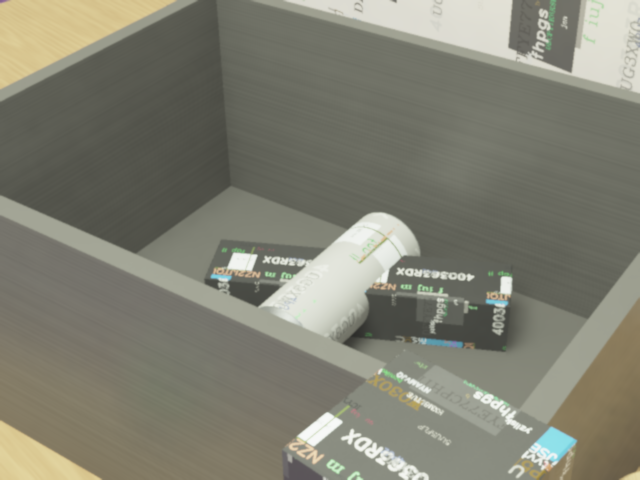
Which object lies further away from the lens, the spot at pixel (536, 169) or the spot at pixel (173, 419)?
The spot at pixel (536, 169)

So how far is the spot at pixel (91, 59) from the can located at (343, 277) (centimeters)? A rough figure will do. Spell it out.
Twenty-two centimetres

Which is farther from the spot the photo was taken from, the can located at (343, 277) or the spot at pixel (27, 25)?
The spot at pixel (27, 25)

How far into the scene is the spot at pixel (92, 339), counting from the camera (centimeters)? A rough figure will do. Spell it out.
Fifty-five centimetres

please estimate depth for the spot at pixel (91, 59)
Answer in centimeters. A rough figure will do. Spell it out.
Seventy centimetres

I'd like the distance from the camera to the spot at pixel (270, 175). Answer in centimeters. A rough figure will do. Spell it out.
Eighty-four centimetres

How far from the camera would you say the spot at pixel (357, 150) is (centimeters)? A rough figure will do. Spell it out.
Seventy-eight centimetres

